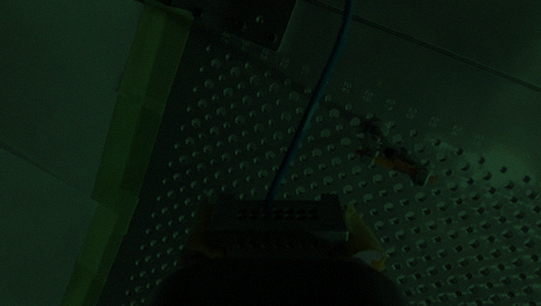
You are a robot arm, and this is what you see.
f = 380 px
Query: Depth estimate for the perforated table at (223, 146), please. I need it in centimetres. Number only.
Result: 37.4
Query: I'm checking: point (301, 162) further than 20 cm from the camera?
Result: yes
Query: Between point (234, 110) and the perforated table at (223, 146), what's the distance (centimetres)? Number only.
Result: 3.8
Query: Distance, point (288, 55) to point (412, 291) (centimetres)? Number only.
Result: 25.0
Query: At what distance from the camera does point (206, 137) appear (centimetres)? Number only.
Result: 37.6
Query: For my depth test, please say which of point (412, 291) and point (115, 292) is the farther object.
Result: point (115, 292)
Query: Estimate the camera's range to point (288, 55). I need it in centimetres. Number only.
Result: 34.6
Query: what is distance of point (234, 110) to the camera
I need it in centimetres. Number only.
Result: 36.5
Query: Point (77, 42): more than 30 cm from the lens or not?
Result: yes
